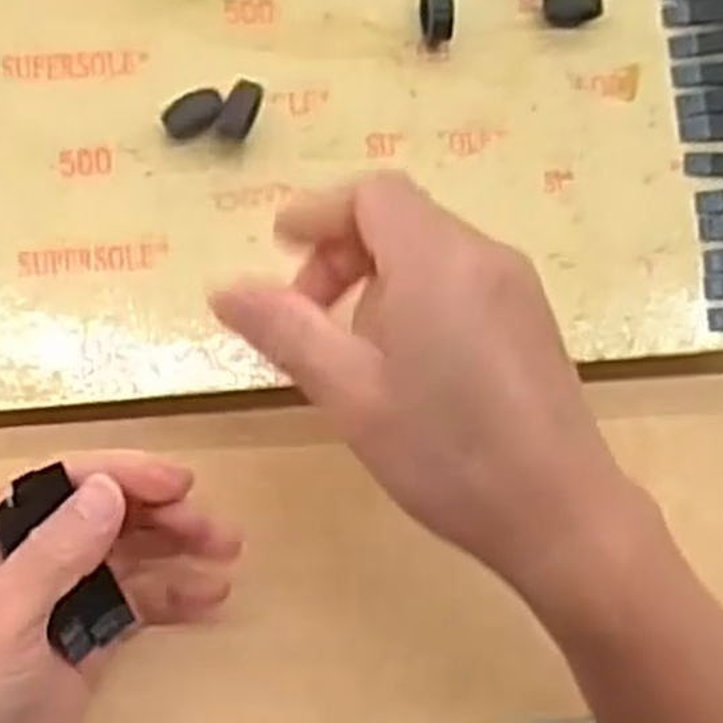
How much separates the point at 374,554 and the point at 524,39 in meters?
0.205

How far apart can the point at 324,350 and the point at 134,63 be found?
16.1 cm

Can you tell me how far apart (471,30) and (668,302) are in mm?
128

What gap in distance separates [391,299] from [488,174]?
141 mm

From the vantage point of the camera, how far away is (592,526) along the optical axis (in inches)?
11.32

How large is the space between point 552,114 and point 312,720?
0.247 meters

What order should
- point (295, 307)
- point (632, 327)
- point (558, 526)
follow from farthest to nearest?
1. point (632, 327)
2. point (295, 307)
3. point (558, 526)

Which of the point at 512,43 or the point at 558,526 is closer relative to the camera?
the point at 558,526

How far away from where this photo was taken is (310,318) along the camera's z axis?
0.313m

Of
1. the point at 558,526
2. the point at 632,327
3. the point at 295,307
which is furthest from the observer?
the point at 632,327

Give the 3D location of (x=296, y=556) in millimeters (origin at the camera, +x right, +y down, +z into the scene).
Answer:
(-24, 73, 388)

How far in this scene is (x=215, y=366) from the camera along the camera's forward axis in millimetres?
384

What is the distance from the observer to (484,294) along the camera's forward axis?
0.295 m

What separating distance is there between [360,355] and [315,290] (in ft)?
0.176

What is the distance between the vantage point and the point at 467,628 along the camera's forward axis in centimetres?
38.5

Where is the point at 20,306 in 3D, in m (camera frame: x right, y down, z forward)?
(-0.121, -0.020, 0.371)

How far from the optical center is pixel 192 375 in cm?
38.2

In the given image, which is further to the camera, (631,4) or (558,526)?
(631,4)

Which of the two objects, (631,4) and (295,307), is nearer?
(295,307)

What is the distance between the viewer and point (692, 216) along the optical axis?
1.438 ft

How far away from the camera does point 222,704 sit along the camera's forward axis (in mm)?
370

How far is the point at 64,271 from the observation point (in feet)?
1.240

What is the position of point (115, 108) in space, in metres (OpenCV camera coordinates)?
(-0.091, -0.091, 0.398)
